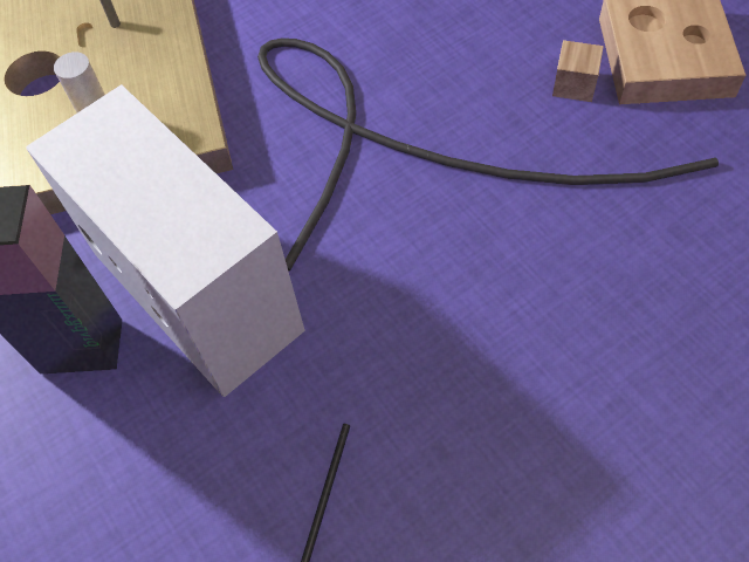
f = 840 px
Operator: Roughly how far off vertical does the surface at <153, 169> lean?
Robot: 90°
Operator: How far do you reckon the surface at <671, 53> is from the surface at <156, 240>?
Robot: 285 millimetres
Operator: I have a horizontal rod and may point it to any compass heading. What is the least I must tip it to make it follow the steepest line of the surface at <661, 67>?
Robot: 0°
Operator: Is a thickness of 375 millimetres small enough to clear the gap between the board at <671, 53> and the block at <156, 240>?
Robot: no
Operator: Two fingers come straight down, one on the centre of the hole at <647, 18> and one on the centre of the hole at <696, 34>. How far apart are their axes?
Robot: 27 millimetres
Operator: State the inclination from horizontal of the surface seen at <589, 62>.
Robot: 0°
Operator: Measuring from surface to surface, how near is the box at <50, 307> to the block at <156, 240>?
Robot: 11 millimetres
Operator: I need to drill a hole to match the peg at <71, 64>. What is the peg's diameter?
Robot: 17 millimetres
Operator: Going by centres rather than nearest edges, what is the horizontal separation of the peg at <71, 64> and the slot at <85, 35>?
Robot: 63 millimetres
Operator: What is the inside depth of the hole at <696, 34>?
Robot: 7 millimetres
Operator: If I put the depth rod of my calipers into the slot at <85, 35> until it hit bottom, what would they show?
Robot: 3 millimetres
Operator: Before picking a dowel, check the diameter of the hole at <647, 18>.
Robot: 20 millimetres
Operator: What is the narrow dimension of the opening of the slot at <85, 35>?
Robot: 9 millimetres
